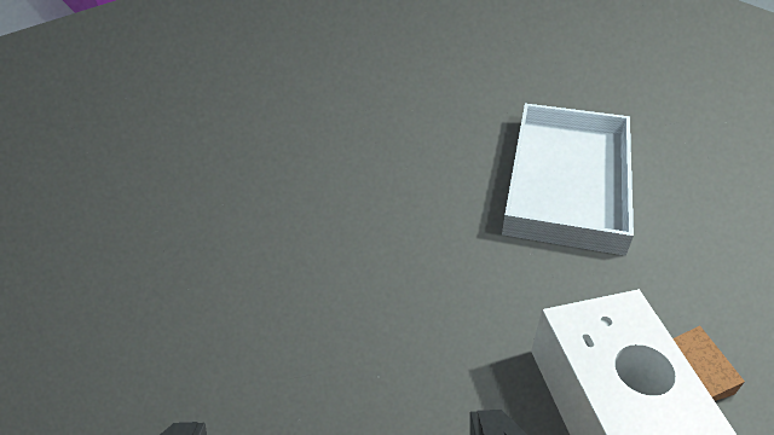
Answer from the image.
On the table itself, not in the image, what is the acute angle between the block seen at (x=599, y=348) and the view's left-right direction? ~77°
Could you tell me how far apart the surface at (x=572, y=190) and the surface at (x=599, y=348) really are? ~23 centimetres
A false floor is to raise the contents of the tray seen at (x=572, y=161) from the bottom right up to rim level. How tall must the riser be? ~2 centimetres
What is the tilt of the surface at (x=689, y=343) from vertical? ~68°
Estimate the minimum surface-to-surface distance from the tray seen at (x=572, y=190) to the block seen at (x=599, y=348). ~9 centimetres
